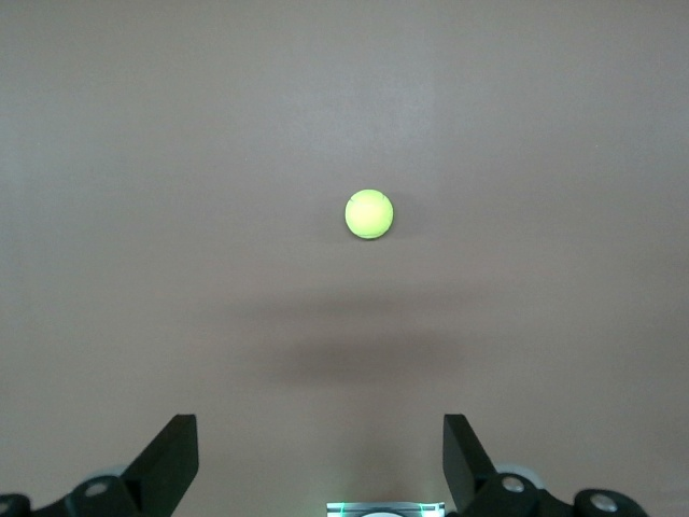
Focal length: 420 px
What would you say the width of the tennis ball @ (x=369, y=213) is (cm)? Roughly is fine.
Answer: Approximately 7 cm.
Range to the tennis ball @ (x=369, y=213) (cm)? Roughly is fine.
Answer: Approximately 56 cm.
